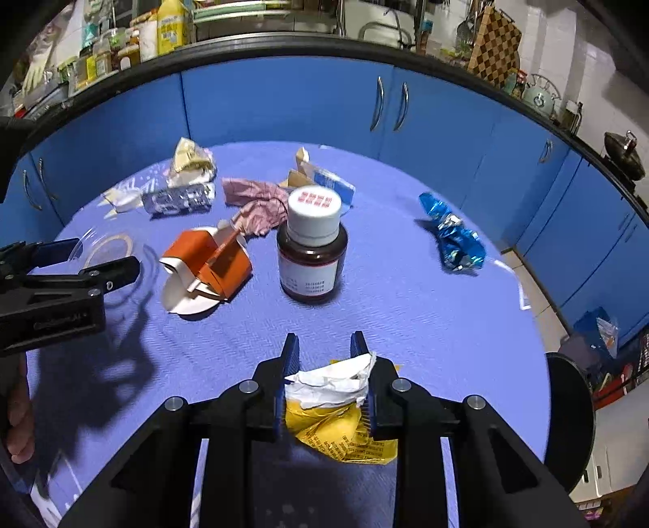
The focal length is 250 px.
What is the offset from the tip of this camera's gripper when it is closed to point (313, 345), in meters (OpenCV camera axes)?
(-0.008, 0.007, 0.022)

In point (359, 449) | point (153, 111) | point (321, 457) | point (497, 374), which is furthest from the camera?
point (153, 111)

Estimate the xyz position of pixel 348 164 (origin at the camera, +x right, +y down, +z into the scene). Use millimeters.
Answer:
(33, -148, 311)

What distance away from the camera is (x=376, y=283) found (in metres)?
0.19

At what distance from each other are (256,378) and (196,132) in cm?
42.0

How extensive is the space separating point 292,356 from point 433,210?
18.9 centimetres

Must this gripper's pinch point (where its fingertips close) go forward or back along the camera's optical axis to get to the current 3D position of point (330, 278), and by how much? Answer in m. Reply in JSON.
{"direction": "forward", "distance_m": 0.026}

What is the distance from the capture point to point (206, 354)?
0.14 meters

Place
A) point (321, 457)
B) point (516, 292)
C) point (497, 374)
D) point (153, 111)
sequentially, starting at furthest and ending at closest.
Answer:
point (153, 111) > point (516, 292) > point (497, 374) > point (321, 457)

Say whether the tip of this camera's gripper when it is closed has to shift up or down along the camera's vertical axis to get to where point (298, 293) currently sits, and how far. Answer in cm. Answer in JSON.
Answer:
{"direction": "up", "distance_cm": 2.5}

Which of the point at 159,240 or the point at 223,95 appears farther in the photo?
the point at 223,95

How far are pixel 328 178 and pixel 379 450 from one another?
22.8 cm

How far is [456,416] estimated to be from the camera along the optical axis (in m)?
0.06

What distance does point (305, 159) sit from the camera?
0.802ft

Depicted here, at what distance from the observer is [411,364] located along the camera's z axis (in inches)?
5.76

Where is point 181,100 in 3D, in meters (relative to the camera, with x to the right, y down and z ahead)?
(-0.227, -0.280, 0.277)

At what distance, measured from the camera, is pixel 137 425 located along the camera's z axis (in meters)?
0.10

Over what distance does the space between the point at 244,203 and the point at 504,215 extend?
1.03 m

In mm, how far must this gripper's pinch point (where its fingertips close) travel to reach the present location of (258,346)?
46

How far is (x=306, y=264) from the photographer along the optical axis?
0.463 feet

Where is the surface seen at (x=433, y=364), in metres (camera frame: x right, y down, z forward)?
(0.072, 0.059, 0.147)

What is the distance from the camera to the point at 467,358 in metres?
0.15

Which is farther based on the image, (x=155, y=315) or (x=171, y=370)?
(x=155, y=315)

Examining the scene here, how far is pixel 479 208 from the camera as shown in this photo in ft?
2.42

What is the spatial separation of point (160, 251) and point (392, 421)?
21.8 centimetres

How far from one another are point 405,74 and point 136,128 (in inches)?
19.46

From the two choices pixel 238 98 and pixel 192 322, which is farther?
pixel 238 98
